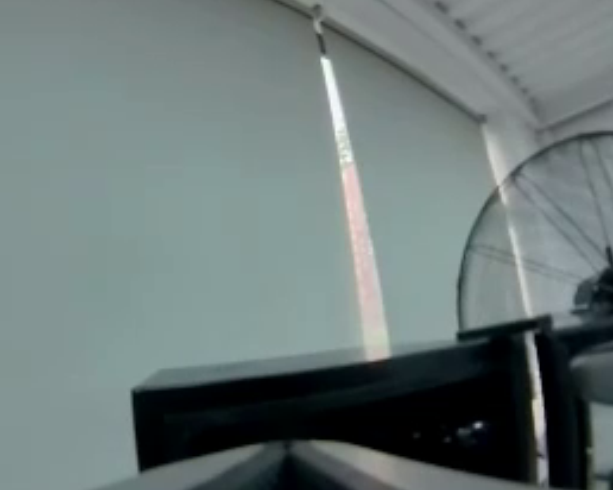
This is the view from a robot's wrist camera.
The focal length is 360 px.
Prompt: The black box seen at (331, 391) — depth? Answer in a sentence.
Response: The distance between the lens and the black box seen at (331, 391) is 26.4 cm.

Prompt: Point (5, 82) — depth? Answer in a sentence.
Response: The distance between the lens and point (5, 82) is 71.5 cm.

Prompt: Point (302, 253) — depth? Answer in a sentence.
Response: The distance between the lens and point (302, 253) is 118.4 cm.

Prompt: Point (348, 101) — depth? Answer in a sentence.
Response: The distance between the lens and point (348, 101) is 161.1 cm.

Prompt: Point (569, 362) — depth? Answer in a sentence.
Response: The distance between the lens and point (569, 362) is 27.6 cm.

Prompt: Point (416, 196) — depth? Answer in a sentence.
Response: The distance between the lens and point (416, 196) is 175.3 cm.

